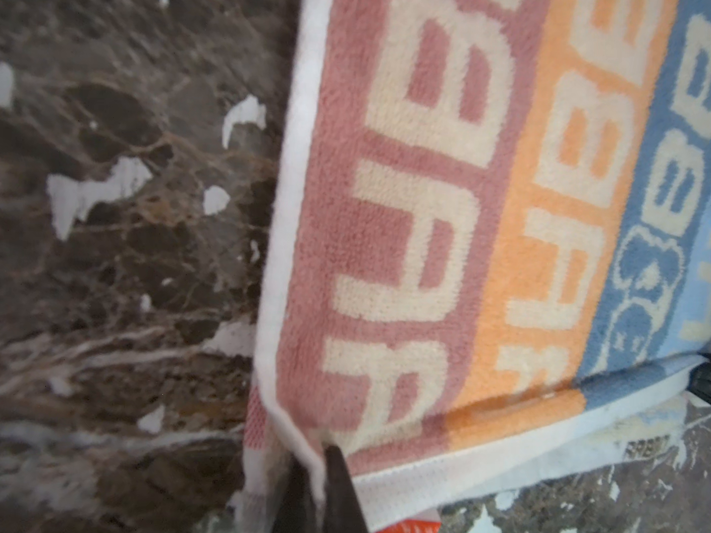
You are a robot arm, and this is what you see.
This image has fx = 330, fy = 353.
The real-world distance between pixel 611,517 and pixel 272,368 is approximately 9.2 in.
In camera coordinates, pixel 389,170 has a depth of 3.4 in.
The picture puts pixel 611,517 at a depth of 8.1 in.
